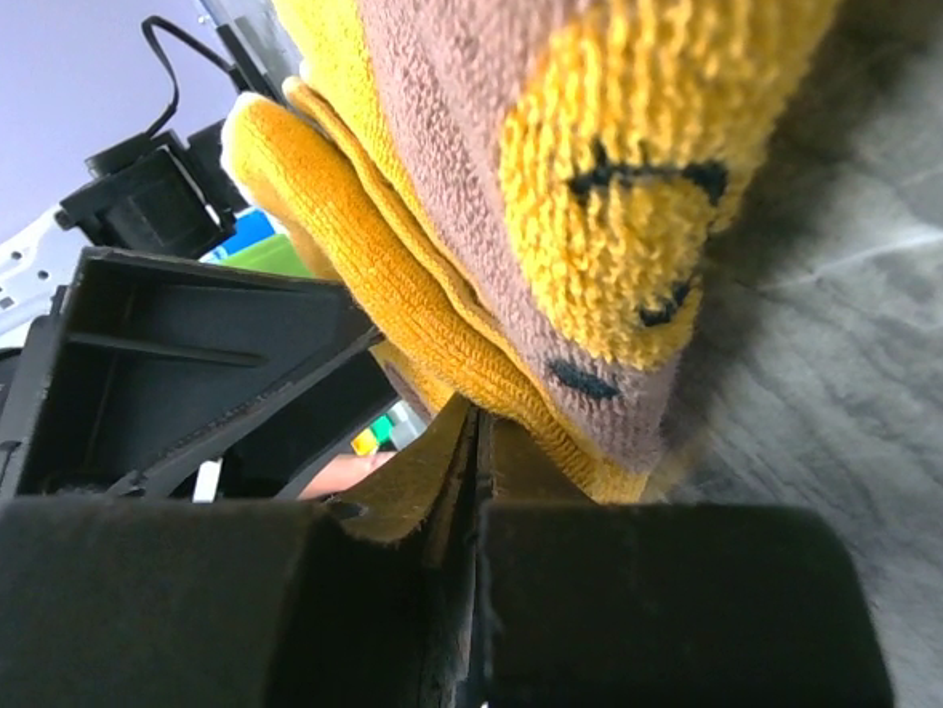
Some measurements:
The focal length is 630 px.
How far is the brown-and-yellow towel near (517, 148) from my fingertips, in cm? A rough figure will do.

Approx. 10 centimeters.

